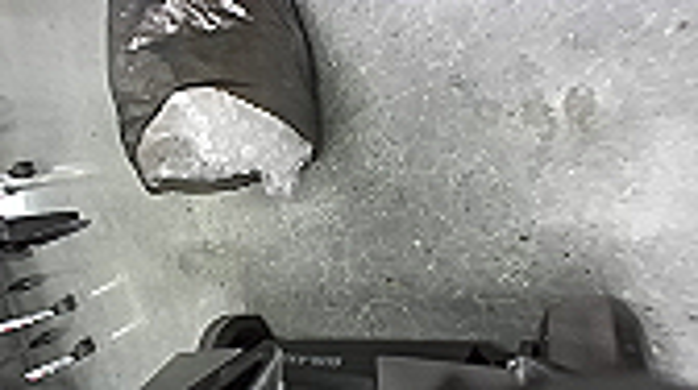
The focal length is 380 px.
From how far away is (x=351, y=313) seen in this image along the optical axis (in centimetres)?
60.4

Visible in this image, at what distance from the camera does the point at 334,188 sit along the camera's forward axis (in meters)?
0.57

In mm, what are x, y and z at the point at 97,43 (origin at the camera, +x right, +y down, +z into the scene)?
(-577, -350, 861)

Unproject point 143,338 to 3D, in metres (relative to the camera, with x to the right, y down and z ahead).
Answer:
(-0.588, 0.412, 1.074)

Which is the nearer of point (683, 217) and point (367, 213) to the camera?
point (683, 217)

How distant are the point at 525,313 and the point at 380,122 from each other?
0.977ft

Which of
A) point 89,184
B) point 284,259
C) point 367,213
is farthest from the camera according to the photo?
point 89,184

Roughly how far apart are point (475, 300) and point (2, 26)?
154.4 centimetres

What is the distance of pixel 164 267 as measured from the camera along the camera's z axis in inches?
36.10

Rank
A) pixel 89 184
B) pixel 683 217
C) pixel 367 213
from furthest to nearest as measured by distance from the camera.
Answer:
pixel 89 184, pixel 367 213, pixel 683 217

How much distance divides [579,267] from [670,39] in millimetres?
231

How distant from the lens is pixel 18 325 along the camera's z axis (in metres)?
1.28

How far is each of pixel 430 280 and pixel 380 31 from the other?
13.13 inches

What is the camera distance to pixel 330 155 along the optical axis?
55.8cm

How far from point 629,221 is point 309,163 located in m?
0.41

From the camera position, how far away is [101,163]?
97.8 centimetres

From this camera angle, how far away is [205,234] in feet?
2.57

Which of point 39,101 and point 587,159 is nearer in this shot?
point 587,159

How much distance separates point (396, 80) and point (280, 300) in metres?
0.45

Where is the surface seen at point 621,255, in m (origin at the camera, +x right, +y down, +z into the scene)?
(0.278, 0.061, 0.381)

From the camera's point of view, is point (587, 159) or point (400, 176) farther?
point (400, 176)

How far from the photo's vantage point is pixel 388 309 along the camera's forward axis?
560 millimetres

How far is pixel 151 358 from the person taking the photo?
1.08 metres
